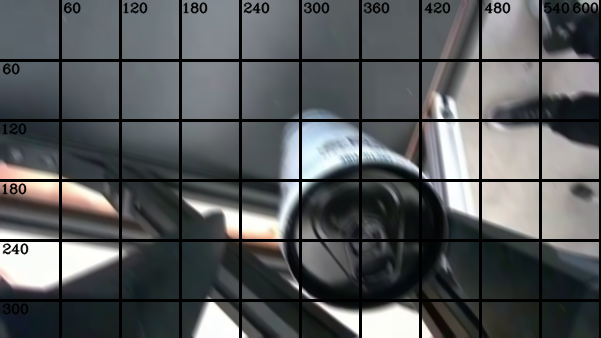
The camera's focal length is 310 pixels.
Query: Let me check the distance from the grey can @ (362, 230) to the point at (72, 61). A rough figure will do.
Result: 24 cm
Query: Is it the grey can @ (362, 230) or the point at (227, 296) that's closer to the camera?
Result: the grey can @ (362, 230)
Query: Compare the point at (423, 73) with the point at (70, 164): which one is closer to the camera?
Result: the point at (70, 164)
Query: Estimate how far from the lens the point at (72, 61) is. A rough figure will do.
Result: 22 cm
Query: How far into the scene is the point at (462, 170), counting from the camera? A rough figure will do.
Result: 23 cm
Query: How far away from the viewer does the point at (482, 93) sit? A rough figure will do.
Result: 104 cm
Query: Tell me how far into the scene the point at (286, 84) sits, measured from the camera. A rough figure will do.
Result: 23 cm
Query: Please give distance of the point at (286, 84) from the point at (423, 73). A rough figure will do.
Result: 11 cm
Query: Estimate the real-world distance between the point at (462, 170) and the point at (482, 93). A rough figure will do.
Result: 99 cm
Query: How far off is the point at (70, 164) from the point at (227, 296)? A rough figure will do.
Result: 16 cm
